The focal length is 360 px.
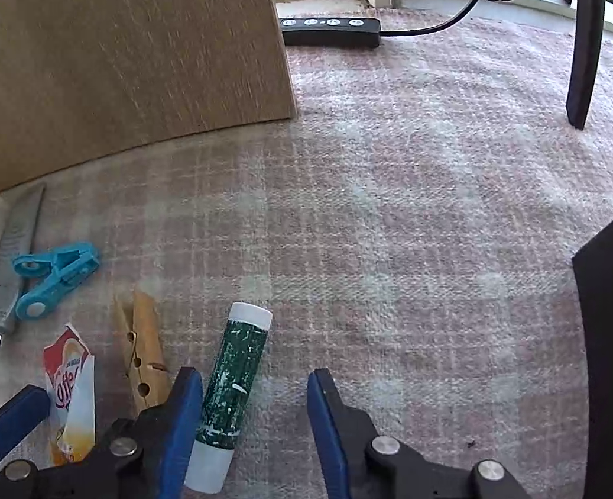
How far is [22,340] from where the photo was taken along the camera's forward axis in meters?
0.14

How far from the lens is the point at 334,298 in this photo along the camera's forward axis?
138 millimetres

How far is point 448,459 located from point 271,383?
7.3 centimetres

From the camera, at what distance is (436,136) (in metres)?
0.16

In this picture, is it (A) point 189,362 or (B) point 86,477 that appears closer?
(B) point 86,477

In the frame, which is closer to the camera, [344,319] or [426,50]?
[344,319]

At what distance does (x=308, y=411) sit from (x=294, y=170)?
0.10 meters

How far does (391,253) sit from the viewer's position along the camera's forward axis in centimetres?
14.2

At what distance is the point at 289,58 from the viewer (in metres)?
0.20

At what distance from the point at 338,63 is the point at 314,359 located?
161 millimetres

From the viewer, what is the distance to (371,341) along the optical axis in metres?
0.13

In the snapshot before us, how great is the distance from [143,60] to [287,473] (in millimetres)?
183

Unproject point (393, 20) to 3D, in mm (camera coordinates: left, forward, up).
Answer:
(-64, 208, 155)

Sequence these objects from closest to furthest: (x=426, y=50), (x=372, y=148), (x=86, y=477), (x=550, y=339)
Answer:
(x=86, y=477), (x=550, y=339), (x=372, y=148), (x=426, y=50)

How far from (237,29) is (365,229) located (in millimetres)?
101

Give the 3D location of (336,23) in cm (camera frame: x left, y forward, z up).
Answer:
(-2.2, 18.8, 13.5)

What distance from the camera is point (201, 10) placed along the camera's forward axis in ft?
0.41

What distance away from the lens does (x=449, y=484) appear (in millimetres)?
65

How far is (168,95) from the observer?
0.16 meters

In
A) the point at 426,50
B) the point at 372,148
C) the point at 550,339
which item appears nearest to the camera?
the point at 550,339

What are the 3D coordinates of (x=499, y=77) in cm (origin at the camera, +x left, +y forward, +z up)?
(-11.9, 17.9, 10.3)

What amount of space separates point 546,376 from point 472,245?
0.06 meters

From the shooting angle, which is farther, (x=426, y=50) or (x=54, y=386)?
(x=426, y=50)
